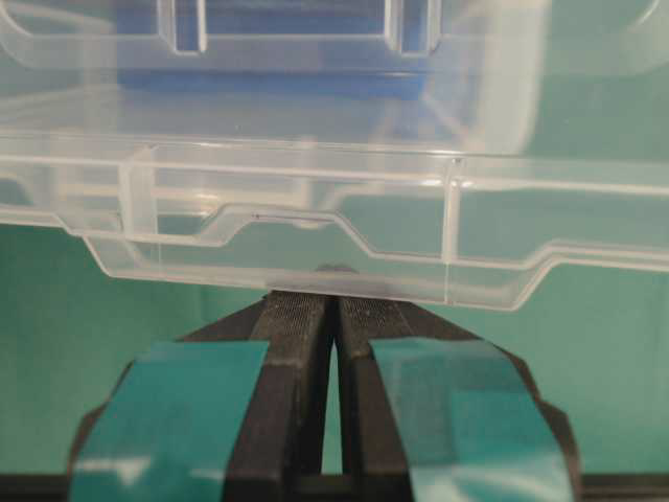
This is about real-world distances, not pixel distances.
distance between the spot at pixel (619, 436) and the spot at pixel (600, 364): 44mm
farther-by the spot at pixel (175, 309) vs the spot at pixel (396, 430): 297mm
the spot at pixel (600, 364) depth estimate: 355mm
